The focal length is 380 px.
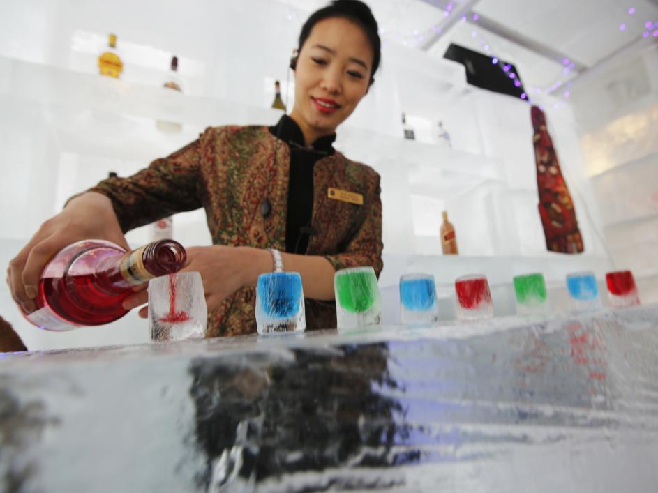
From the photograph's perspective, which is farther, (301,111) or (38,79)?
(38,79)

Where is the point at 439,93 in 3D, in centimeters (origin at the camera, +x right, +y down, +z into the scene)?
(77, -106, 260)

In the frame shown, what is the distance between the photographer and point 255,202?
0.86 metres

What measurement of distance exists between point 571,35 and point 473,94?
860 mm

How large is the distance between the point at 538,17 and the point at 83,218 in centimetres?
301

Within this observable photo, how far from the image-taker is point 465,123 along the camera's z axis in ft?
8.94

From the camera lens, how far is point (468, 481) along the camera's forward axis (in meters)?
0.24

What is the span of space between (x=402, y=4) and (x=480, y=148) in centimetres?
109

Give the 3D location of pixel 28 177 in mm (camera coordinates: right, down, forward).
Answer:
(-967, -222, 1209)

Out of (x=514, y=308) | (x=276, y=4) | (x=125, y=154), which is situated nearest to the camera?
(x=125, y=154)

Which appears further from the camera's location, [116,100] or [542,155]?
[542,155]

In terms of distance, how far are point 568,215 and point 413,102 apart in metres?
1.47

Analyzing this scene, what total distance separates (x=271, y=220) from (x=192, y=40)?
1.34 metres

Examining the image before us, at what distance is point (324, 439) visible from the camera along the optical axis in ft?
0.66

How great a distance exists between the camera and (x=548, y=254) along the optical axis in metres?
2.73

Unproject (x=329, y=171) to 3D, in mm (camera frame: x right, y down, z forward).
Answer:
(2, -190, 954)

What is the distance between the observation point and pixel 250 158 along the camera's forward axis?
909mm

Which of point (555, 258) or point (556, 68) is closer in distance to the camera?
point (555, 258)

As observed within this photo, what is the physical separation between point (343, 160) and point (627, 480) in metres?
0.83

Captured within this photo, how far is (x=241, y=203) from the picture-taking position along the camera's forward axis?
863mm

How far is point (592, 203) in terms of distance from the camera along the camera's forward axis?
3127 millimetres

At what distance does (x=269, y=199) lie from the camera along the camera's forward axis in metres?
0.86

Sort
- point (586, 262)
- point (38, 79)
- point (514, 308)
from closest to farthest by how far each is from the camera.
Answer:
1. point (38, 79)
2. point (514, 308)
3. point (586, 262)
